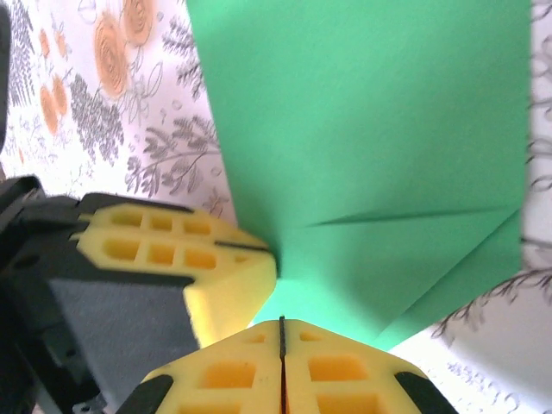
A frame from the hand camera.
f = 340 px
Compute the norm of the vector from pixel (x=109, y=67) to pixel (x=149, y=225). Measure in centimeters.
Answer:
12.1 cm.
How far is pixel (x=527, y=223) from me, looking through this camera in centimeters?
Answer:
7.0 cm.
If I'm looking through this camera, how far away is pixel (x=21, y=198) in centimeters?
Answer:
13.0 cm.
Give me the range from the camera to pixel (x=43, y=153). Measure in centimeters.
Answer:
33.6 cm.
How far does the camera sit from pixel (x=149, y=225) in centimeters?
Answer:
11.7 cm.
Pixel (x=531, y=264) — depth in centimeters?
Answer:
7.1 cm.
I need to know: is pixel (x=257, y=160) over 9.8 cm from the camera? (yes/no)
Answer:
Yes.
